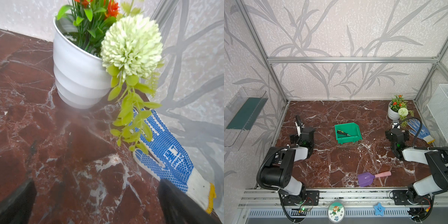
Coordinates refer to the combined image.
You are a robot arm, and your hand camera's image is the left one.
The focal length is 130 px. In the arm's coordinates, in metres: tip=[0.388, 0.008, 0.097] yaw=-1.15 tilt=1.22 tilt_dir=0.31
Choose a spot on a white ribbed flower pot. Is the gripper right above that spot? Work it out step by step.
White ribbed flower pot: pixel (79, 74)
Spot straight below the gripper: (72, 204)
Error right in the picture: about -0.022 m (measured in the arm's xy plane; from this camera angle, the point appears right of the landing spot)
Error up in the picture: about 0.128 m
Picture right, in the arm's axes = (cos(yaw), sin(yaw)) = (cos(-1.15), sin(-1.15)) = (0.408, -0.913)
Picture up, in the arm's axes = (-sin(yaw), cos(yaw)) = (0.913, 0.408)
Move = error right * picture right + error up * picture up = -0.022 * (0.408, -0.913) + 0.128 * (0.913, 0.408) = (0.108, 0.072) m
New position = tip + move = (0.388, 0.008) + (0.108, 0.072) = (0.496, 0.080) m
Length of the move = sqrt(0.108^2 + 0.072^2) = 0.130 m
Lined up (within 0.02 m)? 0.130 >= 0.02, so no
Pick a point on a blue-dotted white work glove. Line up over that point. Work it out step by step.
Blue-dotted white work glove: pixel (169, 155)
Spot straight below the gripper: (72, 204)
Error right in the picture: about 0.189 m
Error up in the picture: about 0.085 m
Picture right, in the arm's axes = (cos(yaw), sin(yaw)) = (cos(-1.15), sin(-1.15)) = (0.408, -0.913)
Picture up, in the arm's axes = (-sin(yaw), cos(yaw)) = (0.913, 0.408)
Move = error right * picture right + error up * picture up = 0.189 * (0.408, -0.913) + 0.085 * (0.913, 0.408) = (0.155, -0.138) m
New position = tip + move = (0.388, 0.008) + (0.155, -0.138) = (0.543, -0.130) m
Length of the move = sqrt(0.155^2 + (-0.138)^2) = 0.208 m
Lined up before moving (within 0.02 m)? 0.208 >= 0.02, so no
